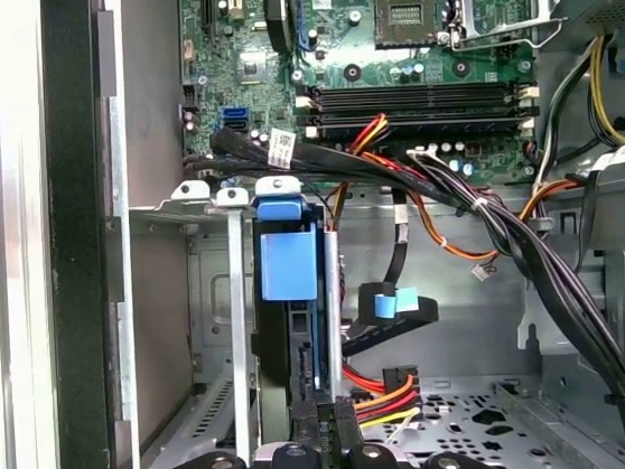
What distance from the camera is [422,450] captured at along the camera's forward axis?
0.239 m

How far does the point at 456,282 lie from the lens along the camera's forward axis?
0.326 m

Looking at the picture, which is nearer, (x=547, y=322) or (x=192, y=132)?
(x=547, y=322)

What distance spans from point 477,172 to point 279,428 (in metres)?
0.220

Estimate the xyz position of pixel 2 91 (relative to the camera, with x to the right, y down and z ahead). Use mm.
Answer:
(-236, -109, 330)

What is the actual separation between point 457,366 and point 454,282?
0.062m

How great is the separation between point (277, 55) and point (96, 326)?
0.747ft

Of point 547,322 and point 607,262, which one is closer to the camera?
point 547,322

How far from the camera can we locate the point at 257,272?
174 millimetres

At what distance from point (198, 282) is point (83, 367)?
0.555ft

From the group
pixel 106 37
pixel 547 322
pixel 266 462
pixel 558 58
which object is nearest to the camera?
pixel 266 462

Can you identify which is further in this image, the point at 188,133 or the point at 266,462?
the point at 188,133

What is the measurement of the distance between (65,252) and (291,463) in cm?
11.0

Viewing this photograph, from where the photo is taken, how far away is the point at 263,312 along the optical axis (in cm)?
17.5

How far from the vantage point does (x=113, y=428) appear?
158 millimetres

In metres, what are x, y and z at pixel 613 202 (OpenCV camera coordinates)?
(0.154, -0.017, 0.232)

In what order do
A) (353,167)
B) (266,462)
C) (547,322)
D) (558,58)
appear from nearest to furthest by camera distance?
1. (266,462)
2. (353,167)
3. (547,322)
4. (558,58)

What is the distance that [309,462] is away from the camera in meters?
0.101

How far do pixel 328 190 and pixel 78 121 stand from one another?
151 mm

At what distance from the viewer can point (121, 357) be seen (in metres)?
0.161

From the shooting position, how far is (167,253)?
0.277 m

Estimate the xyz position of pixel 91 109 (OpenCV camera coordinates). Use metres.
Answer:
(-0.078, -0.044, 0.155)

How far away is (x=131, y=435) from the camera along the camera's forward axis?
161 millimetres
